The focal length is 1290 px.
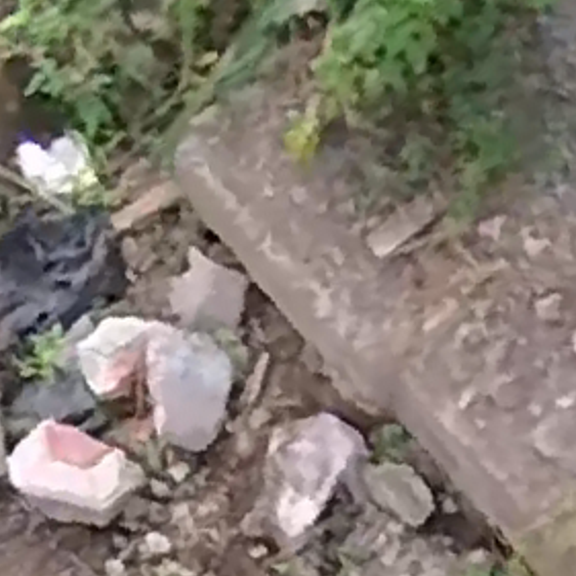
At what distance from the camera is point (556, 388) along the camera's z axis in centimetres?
145.0

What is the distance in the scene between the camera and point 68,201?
6.011 feet

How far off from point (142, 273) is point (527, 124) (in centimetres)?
55.4

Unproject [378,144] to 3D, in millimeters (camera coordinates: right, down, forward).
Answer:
(104, -166, 1546)

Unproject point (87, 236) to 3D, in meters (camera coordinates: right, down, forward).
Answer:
(-0.280, -0.072, 1.796)

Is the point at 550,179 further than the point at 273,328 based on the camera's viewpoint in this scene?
No

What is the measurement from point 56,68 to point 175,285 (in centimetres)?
32.9

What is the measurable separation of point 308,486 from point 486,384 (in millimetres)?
280

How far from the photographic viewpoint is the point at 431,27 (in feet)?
4.893

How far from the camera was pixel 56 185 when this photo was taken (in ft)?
6.075

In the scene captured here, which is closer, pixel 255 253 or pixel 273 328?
pixel 255 253

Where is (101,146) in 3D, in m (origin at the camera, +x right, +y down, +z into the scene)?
(-0.266, -0.202, 1.848)

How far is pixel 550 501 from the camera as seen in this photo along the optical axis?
1.437 m

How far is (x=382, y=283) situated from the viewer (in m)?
1.527

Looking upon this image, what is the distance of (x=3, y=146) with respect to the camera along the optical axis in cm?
186.2

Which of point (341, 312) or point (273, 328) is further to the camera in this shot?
point (273, 328)

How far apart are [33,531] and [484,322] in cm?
61.1

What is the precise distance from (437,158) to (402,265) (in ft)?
0.434

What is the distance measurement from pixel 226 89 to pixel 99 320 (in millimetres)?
359

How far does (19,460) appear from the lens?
64.37 inches

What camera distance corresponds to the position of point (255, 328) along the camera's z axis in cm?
176.9
